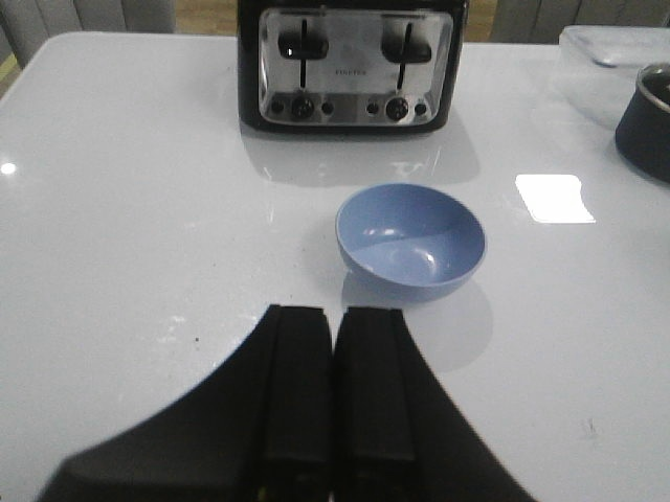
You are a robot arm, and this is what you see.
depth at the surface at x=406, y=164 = 621 mm
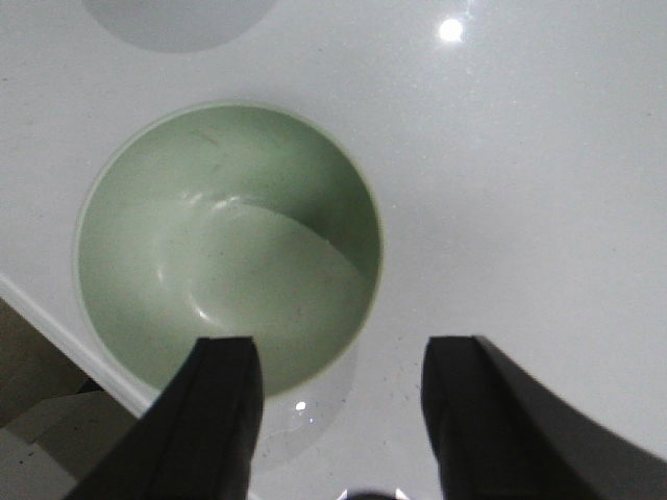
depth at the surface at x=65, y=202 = 286 mm
